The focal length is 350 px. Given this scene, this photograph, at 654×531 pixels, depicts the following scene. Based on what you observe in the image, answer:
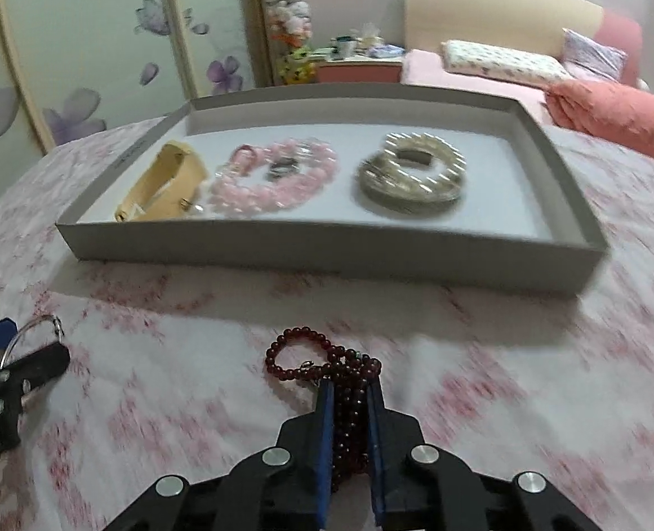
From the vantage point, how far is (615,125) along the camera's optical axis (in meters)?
0.69

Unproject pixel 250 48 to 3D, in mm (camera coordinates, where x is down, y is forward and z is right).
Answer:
(-1335, 1790, -478)

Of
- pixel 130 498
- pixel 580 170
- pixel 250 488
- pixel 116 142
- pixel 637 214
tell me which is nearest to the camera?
pixel 250 488

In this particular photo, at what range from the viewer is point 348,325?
0.489ft

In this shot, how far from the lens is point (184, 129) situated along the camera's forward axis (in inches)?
12.65

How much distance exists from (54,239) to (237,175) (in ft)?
0.61

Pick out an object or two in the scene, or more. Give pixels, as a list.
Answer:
- dark red bead bracelet [345,387]

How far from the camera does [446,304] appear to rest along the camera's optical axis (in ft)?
0.49

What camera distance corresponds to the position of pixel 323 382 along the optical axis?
112 mm

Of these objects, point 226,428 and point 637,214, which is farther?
point 637,214

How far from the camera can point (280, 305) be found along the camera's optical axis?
0.16 metres

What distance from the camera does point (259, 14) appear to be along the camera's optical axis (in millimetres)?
1742

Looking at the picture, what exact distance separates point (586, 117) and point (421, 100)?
2.945 feet

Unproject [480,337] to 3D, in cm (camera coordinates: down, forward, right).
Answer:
(3.0, 13.7, 6.6)

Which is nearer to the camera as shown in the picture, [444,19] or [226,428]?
[226,428]

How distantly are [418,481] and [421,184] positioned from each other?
6.79 inches

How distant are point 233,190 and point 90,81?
1141 mm

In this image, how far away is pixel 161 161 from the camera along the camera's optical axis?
0.750 feet
